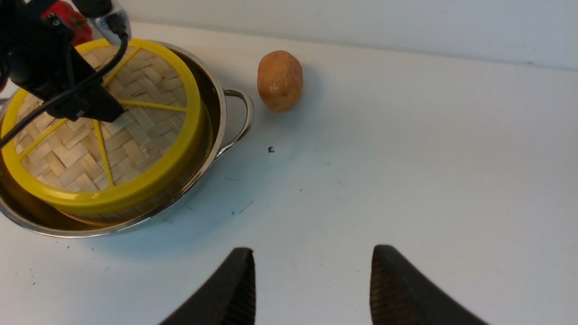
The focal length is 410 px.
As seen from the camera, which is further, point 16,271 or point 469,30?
point 469,30

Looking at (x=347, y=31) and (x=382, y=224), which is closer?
(x=382, y=224)

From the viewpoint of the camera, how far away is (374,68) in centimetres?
59.9

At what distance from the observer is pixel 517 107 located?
0.554 metres

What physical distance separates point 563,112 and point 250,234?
44.2cm

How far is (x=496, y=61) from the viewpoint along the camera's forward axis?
1.950 ft

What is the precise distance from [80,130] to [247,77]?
0.245 metres

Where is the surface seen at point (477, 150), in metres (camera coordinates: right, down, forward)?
(0.230, -0.024, 0.525)

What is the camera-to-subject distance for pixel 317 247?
47.3 cm

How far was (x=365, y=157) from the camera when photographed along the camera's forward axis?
0.527 m

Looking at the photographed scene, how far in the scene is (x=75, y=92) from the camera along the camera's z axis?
36.8cm

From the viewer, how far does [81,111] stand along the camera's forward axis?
383mm

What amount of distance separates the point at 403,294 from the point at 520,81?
1.923 ft

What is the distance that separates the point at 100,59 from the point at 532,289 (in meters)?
0.550

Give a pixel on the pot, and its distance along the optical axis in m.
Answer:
(219, 113), 0.490 m

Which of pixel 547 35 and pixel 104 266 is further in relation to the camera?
pixel 547 35

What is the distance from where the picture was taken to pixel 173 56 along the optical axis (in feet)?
1.625

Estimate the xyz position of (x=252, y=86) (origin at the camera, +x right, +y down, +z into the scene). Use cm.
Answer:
(-6.6, -12.1, 59.3)
